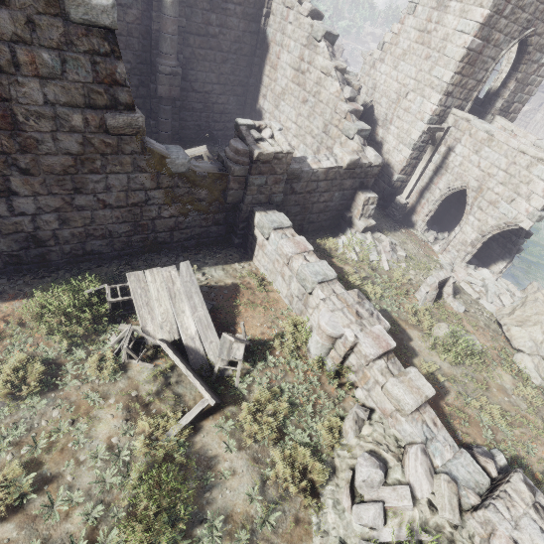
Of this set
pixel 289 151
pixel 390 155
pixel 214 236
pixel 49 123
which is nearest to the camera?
pixel 49 123

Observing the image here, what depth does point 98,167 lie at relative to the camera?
24.0 feet

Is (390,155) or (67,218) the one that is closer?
(67,218)

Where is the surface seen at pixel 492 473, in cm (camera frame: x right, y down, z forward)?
(430, 391, 601)

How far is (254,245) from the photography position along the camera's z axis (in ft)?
33.4

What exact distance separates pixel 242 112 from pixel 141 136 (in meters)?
12.4

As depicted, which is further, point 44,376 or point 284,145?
point 284,145

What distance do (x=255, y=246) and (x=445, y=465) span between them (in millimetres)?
7236

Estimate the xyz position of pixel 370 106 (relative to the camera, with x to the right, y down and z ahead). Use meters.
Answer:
(5.52, -9.20, 17.42)

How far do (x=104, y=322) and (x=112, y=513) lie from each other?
3895mm

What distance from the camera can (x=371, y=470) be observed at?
552 cm

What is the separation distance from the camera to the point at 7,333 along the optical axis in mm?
6674

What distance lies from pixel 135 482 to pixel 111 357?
2516 millimetres

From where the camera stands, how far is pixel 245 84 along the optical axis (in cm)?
1702

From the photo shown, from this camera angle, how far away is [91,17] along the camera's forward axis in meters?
5.54

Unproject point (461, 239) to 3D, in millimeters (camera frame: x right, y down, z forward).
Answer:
(8678, -1482, 14187)

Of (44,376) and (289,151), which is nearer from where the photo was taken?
(44,376)

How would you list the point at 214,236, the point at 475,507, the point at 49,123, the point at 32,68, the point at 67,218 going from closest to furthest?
the point at 475,507, the point at 32,68, the point at 49,123, the point at 67,218, the point at 214,236

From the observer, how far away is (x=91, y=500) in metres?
4.97

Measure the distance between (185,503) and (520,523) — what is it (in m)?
5.35

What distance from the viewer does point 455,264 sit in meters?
14.4

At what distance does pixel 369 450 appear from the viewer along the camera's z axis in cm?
609

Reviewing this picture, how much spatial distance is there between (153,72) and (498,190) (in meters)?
15.7
